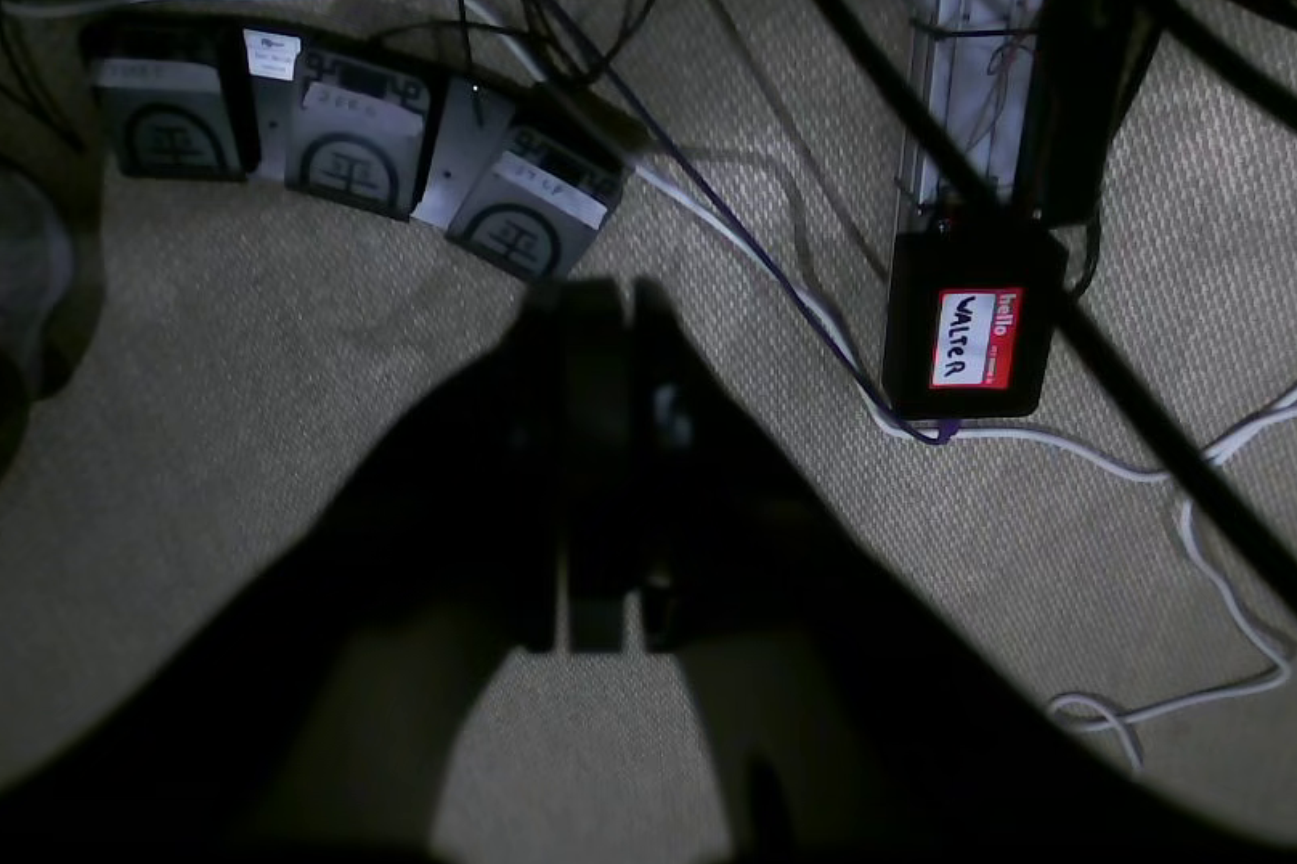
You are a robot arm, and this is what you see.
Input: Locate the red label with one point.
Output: [973, 336]
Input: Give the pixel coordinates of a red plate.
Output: not visible
